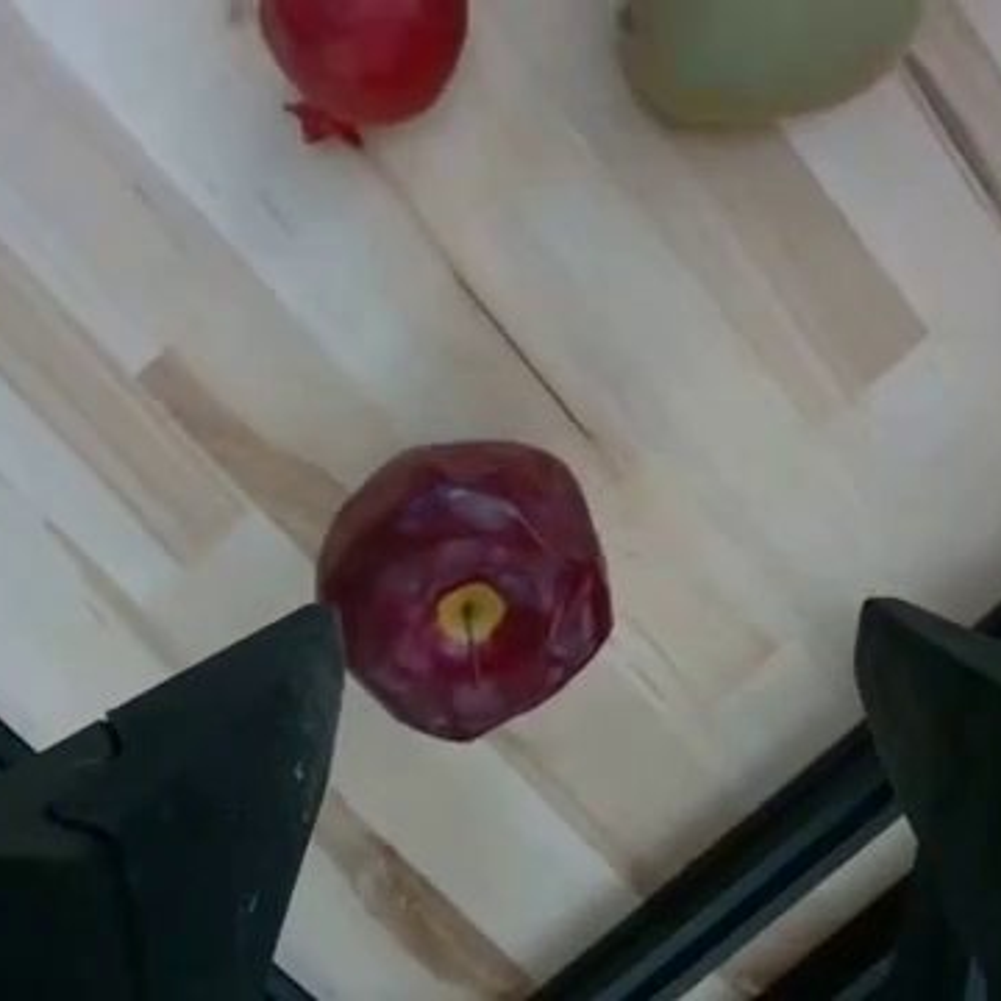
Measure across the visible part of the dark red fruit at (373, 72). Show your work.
Physical size ≈ 3.7 cm
Edges: (287, 72), (451, 72)
Size in the image = 451 - 287 = 164 px
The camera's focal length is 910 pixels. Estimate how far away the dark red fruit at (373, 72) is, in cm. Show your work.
Distance = focal length × physical size / size in the image = 910 × 3.7 / 164 = 20.5 cm
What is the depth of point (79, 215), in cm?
23.4
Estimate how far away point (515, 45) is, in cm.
23.6
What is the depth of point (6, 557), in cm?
25.0
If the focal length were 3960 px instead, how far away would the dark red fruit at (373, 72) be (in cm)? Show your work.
Distance = focal length × physical size / size in the image = 3960 × 3.7 / 164 = 89.3 cm
